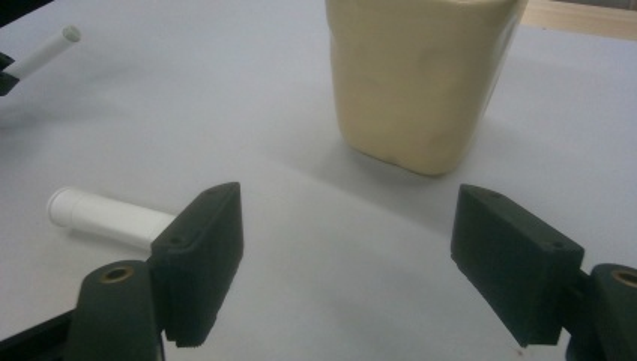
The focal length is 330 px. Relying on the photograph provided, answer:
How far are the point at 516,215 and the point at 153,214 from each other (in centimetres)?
18.4

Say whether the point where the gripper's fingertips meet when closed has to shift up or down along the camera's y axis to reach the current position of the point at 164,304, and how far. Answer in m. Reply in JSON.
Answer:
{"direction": "down", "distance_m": 0.018}

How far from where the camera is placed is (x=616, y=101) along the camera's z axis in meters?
0.231

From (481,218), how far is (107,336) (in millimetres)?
83

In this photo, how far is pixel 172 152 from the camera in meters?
0.250

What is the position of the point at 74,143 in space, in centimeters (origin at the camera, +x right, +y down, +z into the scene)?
(-20.3, -3.1, 27.0)

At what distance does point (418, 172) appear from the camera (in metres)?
0.204

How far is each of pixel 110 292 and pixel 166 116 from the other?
250 millimetres

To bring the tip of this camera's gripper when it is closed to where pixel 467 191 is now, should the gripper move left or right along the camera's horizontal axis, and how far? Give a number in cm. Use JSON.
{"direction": "right", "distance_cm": 3.3}

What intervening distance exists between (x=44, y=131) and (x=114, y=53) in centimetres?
12.0

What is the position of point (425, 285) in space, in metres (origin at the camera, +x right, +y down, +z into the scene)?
(0.056, 0.054, 0.169)

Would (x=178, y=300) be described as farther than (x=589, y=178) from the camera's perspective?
No

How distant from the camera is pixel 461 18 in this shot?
0.122 m

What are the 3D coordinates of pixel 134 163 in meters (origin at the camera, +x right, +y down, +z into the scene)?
(-0.140, -0.013, 0.248)

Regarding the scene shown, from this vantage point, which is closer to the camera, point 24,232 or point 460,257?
point 460,257

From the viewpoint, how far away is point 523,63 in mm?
266

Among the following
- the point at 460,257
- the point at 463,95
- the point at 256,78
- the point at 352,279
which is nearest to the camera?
the point at 460,257

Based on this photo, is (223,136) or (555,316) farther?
(223,136)

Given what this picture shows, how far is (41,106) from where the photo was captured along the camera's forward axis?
12.13 inches

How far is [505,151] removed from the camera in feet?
0.705

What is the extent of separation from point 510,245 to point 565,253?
12 millimetres

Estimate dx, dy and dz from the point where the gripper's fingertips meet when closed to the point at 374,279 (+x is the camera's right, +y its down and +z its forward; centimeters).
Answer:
(2.1, 4.6, 6.2)

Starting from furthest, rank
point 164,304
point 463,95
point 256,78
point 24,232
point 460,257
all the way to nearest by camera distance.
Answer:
point 256,78 > point 24,232 > point 463,95 > point 460,257 > point 164,304

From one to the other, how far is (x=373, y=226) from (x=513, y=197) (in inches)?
3.35

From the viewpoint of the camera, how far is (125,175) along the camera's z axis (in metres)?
0.241

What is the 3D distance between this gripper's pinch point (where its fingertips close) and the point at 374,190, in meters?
0.099

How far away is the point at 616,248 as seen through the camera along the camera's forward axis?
0.554 ft
